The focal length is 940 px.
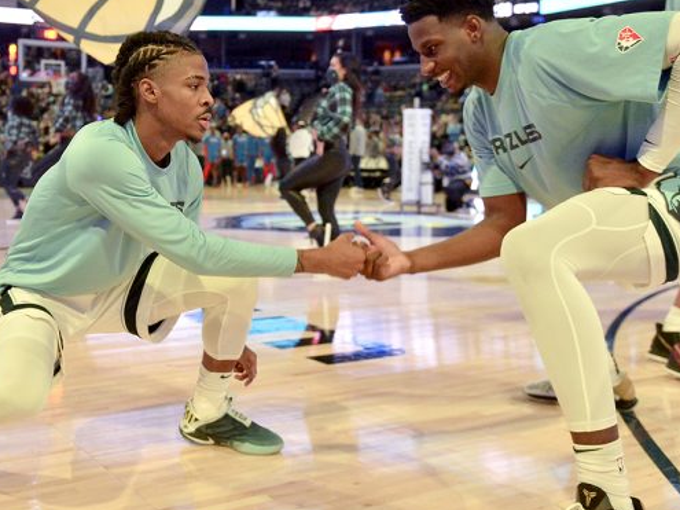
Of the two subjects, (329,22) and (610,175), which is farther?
(329,22)

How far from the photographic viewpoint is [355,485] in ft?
8.26

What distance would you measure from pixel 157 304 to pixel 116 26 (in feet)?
7.58

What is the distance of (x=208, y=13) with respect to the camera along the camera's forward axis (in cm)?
3548

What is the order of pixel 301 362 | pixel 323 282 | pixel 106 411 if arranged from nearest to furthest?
1. pixel 106 411
2. pixel 301 362
3. pixel 323 282

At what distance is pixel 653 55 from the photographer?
222cm

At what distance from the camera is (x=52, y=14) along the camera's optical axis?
14.9ft

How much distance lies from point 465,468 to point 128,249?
1.15 metres

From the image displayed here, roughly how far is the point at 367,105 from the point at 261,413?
29.8 meters

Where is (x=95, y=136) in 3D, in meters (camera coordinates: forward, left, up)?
(2.46, 0.64, 0.31)

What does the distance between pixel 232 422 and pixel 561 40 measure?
1.48m

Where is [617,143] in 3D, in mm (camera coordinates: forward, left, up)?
(2443, -724, 291)

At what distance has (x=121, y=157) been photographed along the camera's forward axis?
2.40 metres

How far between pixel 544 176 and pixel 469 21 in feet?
1.58

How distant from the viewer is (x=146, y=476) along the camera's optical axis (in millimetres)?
2591

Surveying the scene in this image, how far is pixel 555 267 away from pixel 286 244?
257 inches

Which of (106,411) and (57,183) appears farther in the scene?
(106,411)

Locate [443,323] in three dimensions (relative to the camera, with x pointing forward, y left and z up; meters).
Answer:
(4.91, -0.54, -0.36)

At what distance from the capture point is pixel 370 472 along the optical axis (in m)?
2.63

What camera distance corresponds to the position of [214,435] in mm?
2864

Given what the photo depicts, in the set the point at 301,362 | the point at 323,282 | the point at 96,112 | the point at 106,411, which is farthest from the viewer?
the point at 96,112

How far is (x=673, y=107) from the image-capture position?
2.26 m

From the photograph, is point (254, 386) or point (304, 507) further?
point (254, 386)
